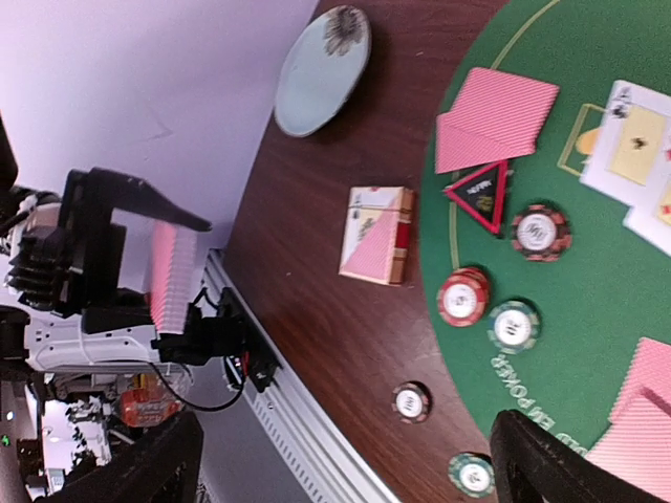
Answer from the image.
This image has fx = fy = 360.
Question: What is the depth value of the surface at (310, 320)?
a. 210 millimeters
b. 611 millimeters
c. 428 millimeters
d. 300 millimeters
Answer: c.

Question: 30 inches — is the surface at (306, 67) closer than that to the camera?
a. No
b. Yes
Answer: b.

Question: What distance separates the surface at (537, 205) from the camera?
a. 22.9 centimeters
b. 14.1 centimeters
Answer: a.

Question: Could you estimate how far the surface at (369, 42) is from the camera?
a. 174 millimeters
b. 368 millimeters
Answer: b.

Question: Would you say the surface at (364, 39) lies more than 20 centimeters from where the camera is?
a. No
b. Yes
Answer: b.

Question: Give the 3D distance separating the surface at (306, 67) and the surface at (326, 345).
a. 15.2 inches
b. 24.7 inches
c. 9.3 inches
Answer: a.

